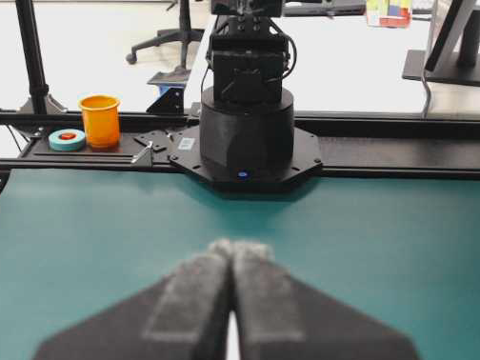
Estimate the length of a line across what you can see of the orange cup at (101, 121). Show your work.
True span ≈ 4.9 cm
Edges: (83, 121), (118, 121)
Span in the image = 118 - 83 = 35 px
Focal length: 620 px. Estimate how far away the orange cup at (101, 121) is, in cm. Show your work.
Depth = focal length · true span / span in the image = 620 · 4.9 / 35 = 86.8 cm
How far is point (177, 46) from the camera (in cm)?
334.3
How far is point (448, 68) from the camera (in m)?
1.232
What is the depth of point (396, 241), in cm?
69.5
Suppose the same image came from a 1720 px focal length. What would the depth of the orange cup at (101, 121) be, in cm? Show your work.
Depth = focal length · true span / span in the image = 1720 · 4.9 / 35 = 240.8 cm
